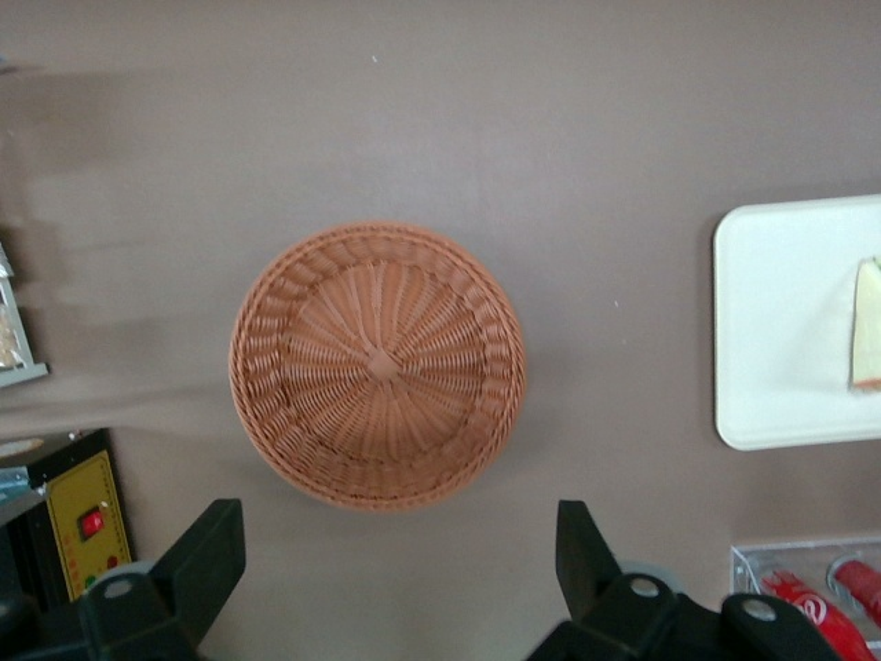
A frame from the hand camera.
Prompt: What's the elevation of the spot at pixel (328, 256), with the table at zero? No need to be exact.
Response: It's 3 centimetres up.

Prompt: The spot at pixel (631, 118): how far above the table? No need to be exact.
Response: Its height is 0 centimetres.

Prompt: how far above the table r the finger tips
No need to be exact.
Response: I'd estimate 42 centimetres.

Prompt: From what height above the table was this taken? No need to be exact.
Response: It's 57 centimetres up.

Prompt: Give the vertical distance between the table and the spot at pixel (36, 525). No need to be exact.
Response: Its height is 12 centimetres.

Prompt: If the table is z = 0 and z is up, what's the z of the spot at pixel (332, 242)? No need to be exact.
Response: It's 5 centimetres up.

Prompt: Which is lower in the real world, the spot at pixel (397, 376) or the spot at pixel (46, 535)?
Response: The spot at pixel (397, 376) is lower.

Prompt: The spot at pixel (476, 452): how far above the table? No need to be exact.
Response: Its height is 5 centimetres.

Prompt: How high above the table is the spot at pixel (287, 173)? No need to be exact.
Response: It's 0 centimetres up.

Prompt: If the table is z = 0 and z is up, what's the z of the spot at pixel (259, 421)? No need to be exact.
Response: Its height is 5 centimetres.

